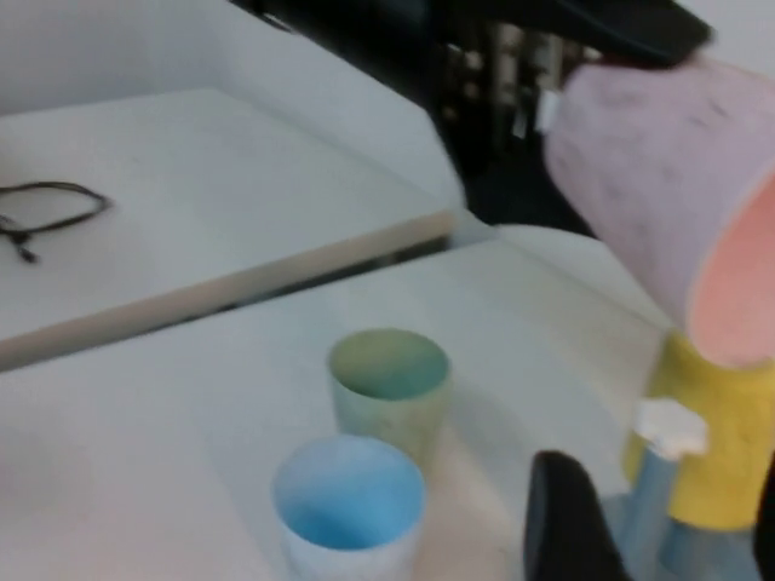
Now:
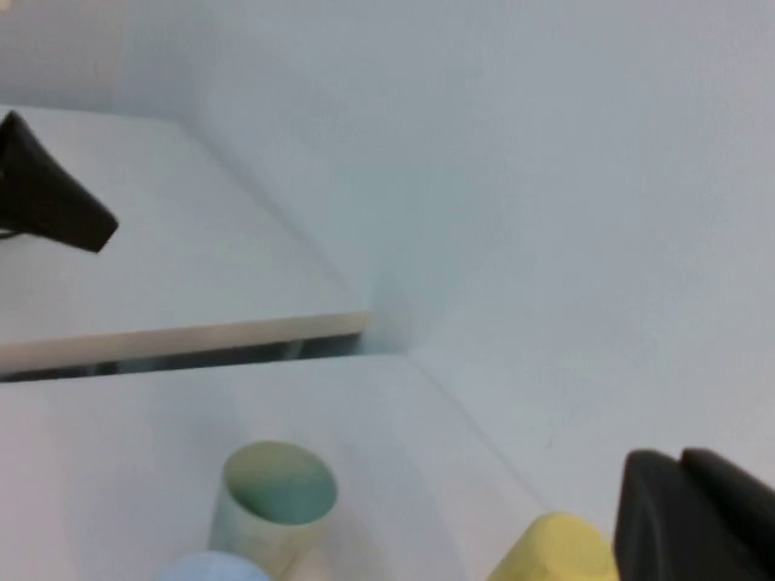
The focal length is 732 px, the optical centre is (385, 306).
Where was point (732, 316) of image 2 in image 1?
out of view
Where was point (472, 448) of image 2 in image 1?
[587, 310]
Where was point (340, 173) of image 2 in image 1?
hidden
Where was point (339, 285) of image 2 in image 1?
[417, 189]
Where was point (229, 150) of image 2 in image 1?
[281, 89]
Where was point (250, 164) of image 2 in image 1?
[303, 96]
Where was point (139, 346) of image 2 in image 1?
[237, 287]
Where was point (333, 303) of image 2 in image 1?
[415, 208]
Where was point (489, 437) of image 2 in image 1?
[604, 297]
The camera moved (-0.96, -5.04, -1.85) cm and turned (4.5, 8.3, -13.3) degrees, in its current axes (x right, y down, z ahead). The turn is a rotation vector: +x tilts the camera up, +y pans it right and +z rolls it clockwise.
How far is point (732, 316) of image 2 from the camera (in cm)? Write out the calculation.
Match in image 1: out of view, so can't triangulate
Estimated depth: about 55.4 cm
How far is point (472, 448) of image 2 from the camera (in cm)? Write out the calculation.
Match in image 1: (587, 310)
Lens distortion: small
Corrected for the turn = (587, 310) rotated by (-4.5, -8.3, 13.3) degrees = (466, 400)
Parallax in y = 400 - 448 = -48 px
Pixels from centre = 400 - 306 = 94 px
Depth = (focal length * move down - pixels from centre * move ahead) / parallax = (732 * (-5.04) - 94 * (-1.85)) / (-48) = (-3689.28 - (-173.9)) / (-48) = -3515.38 / (-48) = 73.2 cm
